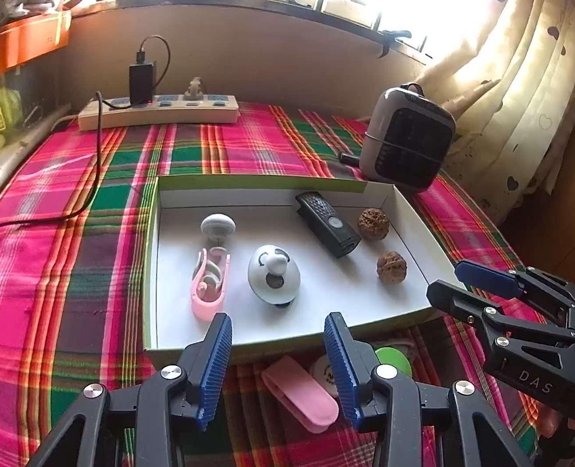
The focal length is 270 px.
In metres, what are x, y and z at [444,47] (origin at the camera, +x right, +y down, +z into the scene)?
(0.365, -0.439, 0.441)

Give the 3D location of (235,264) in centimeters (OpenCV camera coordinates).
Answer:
(-3.9, 2.3, 19.9)

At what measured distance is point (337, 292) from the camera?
203 mm

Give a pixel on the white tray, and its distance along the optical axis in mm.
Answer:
(409, 215), 259 mm

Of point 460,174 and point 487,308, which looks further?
point 460,174

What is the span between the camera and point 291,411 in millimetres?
124

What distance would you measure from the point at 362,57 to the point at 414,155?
1.111ft

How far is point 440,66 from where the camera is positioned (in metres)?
0.448

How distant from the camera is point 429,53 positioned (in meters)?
0.500

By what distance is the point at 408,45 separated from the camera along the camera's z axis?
494 mm

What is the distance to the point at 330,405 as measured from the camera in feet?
0.394

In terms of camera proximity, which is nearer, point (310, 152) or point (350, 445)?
point (350, 445)

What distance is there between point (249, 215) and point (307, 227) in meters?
0.054

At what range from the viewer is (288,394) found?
12.1 cm

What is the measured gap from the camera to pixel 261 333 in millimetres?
164

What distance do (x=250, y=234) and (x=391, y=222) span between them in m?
0.158

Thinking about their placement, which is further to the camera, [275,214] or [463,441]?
[275,214]

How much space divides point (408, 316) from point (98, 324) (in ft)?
0.682
